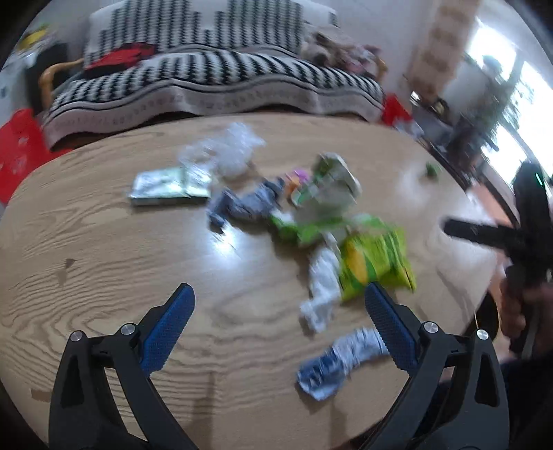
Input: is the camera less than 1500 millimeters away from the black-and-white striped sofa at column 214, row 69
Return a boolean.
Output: True
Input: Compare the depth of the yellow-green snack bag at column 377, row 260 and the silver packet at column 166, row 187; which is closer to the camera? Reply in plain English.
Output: The yellow-green snack bag is closer to the camera.
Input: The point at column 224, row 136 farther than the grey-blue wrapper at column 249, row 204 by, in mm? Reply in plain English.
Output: The point at column 224, row 136 is 43 millimeters farther back.
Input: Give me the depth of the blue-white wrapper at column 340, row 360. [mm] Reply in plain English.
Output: 155 millimeters, roughly.
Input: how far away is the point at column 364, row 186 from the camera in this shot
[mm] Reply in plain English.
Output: It's roughly 338 millimeters from the lens.
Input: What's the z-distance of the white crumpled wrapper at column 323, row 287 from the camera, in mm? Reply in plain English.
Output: I'd say 189 millimeters.
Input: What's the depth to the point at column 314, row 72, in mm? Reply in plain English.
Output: Maybe 730 millimeters.
